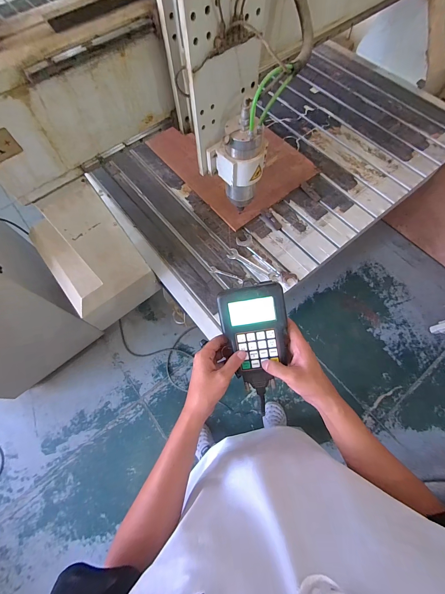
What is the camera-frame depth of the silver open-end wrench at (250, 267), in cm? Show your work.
Opposite edges: (228, 252), (279, 281)
Actual size across the line of sight ≈ 20.1 cm
Size in pixels = sqrt((279 - 228)^2 + (281 - 252)^2) = 59 px
Focal length ≈ 260 px
Distance = focal length * actual size / size in pixels = 260 * 20.1 / 59 = 88.6 cm
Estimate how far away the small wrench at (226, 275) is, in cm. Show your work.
Opposite edges: (209, 267), (243, 282)
Actual size across the line of sight ≈ 12.5 cm
Size in pixels = sqrt((243 - 209)^2 + (282 - 267)^2) = 37 px
Distance = focal length * actual size / size in pixels = 260 * 12.5 / 37 = 87.8 cm
